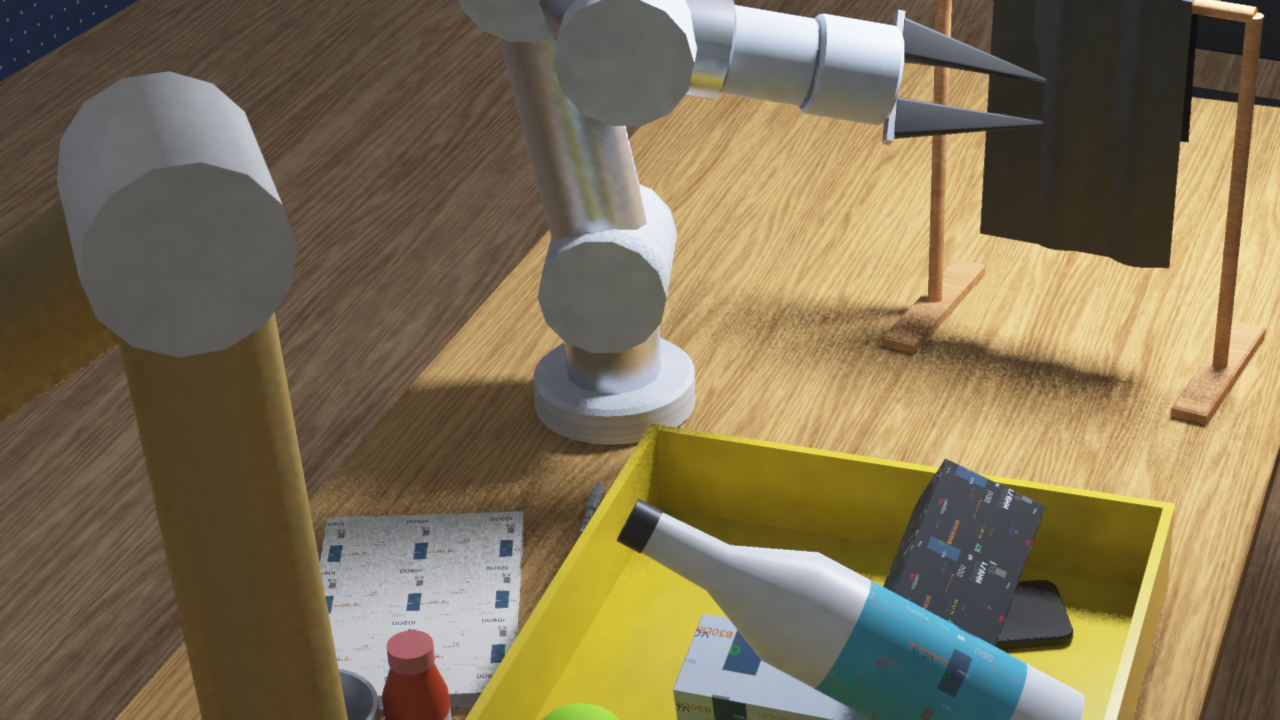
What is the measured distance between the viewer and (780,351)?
2.10m

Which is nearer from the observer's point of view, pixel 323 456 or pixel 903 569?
pixel 903 569

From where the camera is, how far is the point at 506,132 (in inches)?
183.84

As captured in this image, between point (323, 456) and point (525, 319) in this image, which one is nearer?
point (525, 319)

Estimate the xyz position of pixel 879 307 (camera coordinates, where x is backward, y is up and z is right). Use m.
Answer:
(-2.165, 0.047, 0.214)

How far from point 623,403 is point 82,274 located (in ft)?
3.43

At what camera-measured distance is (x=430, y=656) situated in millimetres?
1544

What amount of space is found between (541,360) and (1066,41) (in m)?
0.51

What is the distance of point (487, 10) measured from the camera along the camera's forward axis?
180.5 cm

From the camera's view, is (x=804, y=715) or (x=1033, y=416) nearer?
(x=804, y=715)

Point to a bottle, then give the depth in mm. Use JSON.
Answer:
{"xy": [851, 632], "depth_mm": 1473}

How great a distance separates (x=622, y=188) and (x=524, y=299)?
31.8 centimetres

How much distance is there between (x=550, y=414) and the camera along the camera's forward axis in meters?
1.99

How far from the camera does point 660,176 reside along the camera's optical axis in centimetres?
240.7

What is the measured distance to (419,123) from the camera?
471.9 centimetres

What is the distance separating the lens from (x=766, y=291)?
7.209ft

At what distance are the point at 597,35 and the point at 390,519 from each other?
0.41 metres

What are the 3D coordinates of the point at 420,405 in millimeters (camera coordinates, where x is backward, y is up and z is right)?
(-2048, -38, -185)
